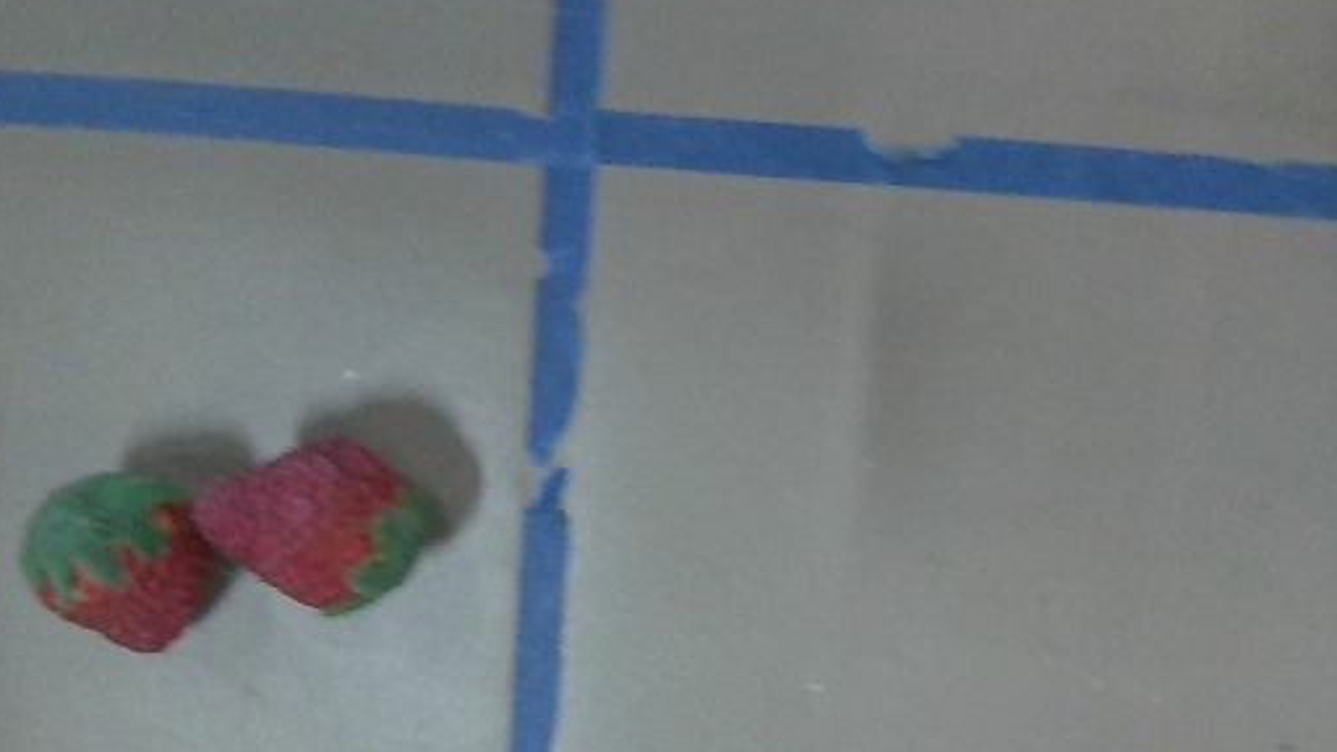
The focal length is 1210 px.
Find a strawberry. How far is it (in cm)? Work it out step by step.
Position in the image: (325, 523)
Edges: (249, 470), (405, 574)
Apparent size = √((405 - 249)² + (574 - 470)²) = 187 px
Physical size ≈ 3.4 cm
Distance = focal length · physical size / apparent size = 1210 · 3.4 / 187 = 22.0 cm
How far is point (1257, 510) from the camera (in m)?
0.228
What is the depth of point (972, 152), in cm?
21.8
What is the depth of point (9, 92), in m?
0.228
